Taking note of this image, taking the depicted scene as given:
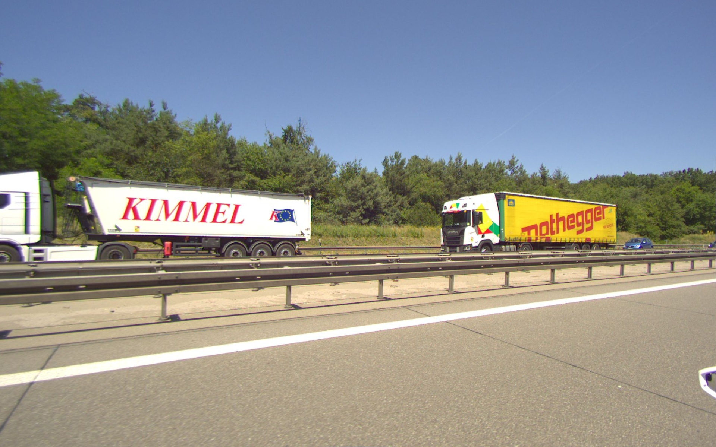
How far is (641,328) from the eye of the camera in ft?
18.2

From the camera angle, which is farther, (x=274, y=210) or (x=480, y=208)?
(x=480, y=208)

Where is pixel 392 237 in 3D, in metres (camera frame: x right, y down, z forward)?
(3.01, 0.98, 34.50)

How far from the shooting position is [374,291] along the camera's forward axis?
822cm

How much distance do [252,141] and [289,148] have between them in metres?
5.09

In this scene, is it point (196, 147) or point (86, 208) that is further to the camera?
point (196, 147)

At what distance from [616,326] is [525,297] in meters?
2.11

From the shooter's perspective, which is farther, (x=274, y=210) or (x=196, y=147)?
(x=196, y=147)

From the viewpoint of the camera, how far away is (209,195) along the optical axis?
58.7 feet

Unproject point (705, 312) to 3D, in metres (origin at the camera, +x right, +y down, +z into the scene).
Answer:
(6.39, 1.54, 6.80)

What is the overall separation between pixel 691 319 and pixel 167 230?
59.6 feet

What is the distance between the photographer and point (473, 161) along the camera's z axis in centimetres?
6952

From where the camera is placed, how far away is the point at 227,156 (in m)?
41.8

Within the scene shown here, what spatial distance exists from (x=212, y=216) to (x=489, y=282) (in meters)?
13.5

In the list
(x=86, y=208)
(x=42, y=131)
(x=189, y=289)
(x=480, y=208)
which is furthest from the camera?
(x=42, y=131)

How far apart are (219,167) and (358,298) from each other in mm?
37201

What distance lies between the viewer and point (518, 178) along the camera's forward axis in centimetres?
7538

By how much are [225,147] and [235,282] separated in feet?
130

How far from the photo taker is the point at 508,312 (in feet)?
21.2

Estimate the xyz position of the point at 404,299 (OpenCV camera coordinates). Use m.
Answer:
(0.88, 1.41, 7.35)

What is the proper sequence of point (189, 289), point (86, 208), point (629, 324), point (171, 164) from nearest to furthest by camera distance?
1. point (189, 289)
2. point (629, 324)
3. point (86, 208)
4. point (171, 164)

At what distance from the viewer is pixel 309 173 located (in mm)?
47119

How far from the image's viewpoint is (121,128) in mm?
38305
